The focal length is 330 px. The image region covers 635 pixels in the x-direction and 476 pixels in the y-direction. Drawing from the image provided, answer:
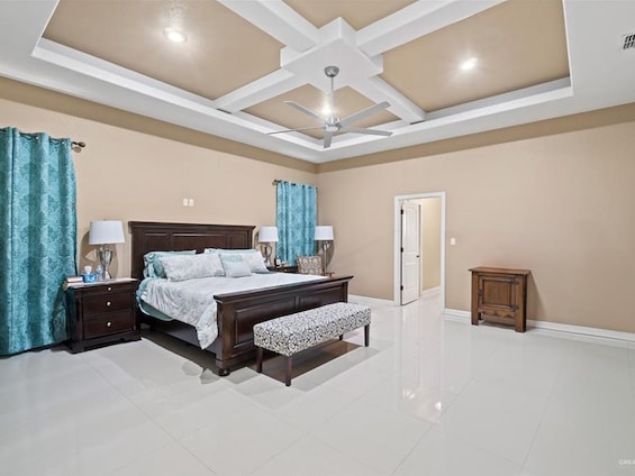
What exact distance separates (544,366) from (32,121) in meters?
6.14

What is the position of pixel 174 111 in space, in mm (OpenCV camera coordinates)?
(-1926, -1708, 4558)

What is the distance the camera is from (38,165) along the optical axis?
3785mm

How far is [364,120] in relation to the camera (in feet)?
18.2

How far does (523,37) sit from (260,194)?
4.54 m

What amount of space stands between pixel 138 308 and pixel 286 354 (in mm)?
2580

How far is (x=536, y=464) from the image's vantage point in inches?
75.7

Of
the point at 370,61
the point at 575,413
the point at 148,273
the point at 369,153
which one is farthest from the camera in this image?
the point at 369,153

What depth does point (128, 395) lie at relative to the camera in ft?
9.08

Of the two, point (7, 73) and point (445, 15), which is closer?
point (445, 15)

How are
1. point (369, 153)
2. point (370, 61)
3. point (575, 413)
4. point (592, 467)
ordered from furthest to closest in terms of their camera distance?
point (369, 153), point (370, 61), point (575, 413), point (592, 467)

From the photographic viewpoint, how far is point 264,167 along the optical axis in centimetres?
643

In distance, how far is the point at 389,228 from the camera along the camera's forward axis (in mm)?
6385

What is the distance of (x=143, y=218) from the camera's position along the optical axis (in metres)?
4.77

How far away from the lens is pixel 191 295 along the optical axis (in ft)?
11.7

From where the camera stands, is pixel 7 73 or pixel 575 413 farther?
pixel 7 73

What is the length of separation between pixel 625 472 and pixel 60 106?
5995mm

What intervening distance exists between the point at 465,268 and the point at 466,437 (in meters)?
3.65

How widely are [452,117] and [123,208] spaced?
4.81 metres

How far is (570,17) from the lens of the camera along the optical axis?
2497 millimetres

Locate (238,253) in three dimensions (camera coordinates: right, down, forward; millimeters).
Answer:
(-1223, 238, 5239)

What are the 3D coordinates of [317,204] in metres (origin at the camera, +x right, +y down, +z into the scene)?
(0.01, -0.74, 7.52)

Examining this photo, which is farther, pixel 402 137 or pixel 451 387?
pixel 402 137
